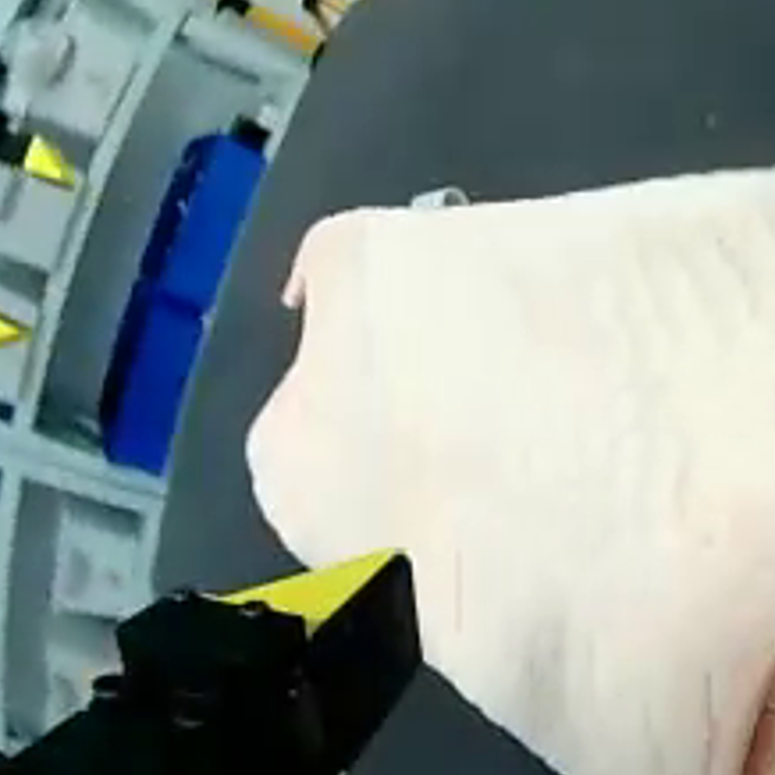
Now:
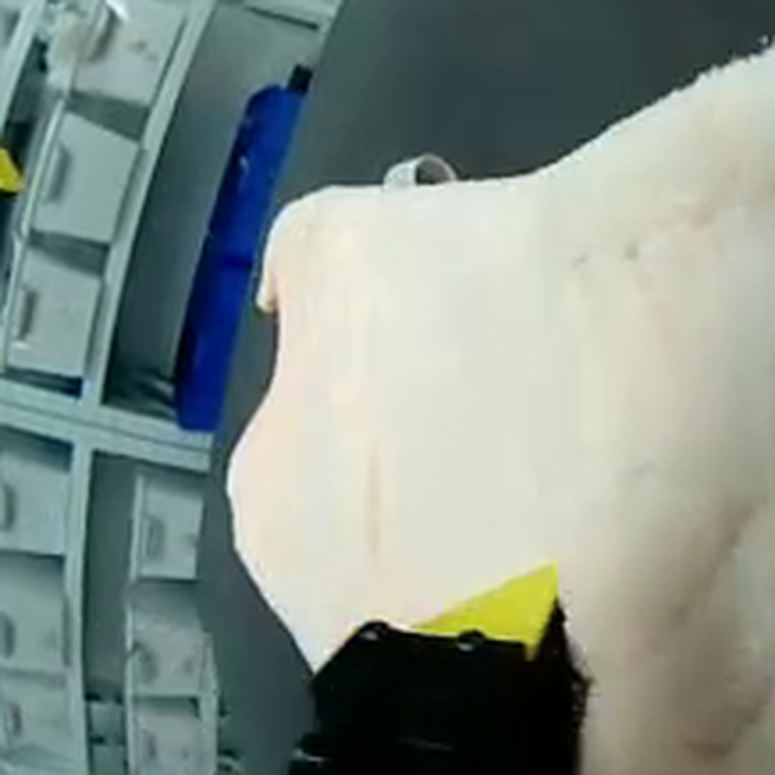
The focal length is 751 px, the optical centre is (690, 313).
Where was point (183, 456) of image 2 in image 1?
[108, 492]
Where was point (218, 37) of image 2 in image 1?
[166, 78]
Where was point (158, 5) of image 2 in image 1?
[113, 39]
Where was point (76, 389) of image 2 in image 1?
[8, 415]
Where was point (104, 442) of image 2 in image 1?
[33, 471]
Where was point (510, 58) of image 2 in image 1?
[512, 124]
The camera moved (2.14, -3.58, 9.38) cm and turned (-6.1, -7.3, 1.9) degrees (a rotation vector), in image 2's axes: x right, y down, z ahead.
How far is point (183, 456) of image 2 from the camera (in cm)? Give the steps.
In image 1: (108, 492)
Lens distortion: too large to triangulate
Depth by eye ~ 152.1 cm
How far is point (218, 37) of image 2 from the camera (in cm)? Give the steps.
In image 1: (166, 78)
Lens distortion: too large to triangulate
Depth by eye ~ 173.3 cm
